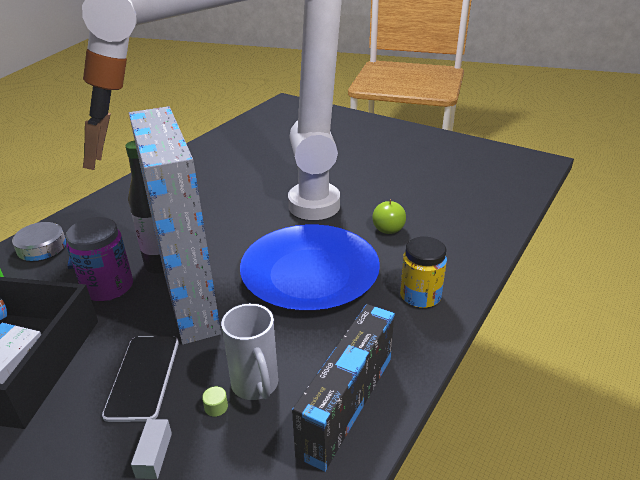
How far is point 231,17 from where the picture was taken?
4.291 metres

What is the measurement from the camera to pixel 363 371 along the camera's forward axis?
69.2cm

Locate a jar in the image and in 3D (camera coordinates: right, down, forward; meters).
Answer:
[423,272], at (0.156, 0.049, 0.845)

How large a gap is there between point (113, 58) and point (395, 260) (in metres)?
0.584

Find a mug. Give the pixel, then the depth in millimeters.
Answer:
[250,351], 696 millimeters

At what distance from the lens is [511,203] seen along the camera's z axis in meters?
1.147

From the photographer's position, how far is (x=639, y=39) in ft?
11.863

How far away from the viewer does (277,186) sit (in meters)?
1.218

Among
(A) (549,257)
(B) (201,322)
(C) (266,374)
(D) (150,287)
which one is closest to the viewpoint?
(C) (266,374)

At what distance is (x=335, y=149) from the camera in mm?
1029

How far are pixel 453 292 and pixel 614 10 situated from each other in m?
3.480

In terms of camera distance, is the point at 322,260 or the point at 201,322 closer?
the point at 201,322

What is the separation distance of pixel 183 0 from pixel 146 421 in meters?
0.630

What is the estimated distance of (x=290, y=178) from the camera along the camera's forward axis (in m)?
1.247

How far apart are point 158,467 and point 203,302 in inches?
9.09

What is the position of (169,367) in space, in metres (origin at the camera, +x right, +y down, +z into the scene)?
(-0.212, 0.179, 0.788)

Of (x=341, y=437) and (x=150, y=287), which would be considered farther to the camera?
(x=150, y=287)

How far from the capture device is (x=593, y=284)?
1962 mm

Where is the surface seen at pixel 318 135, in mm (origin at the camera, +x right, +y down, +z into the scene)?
(-3, -188, 1008)
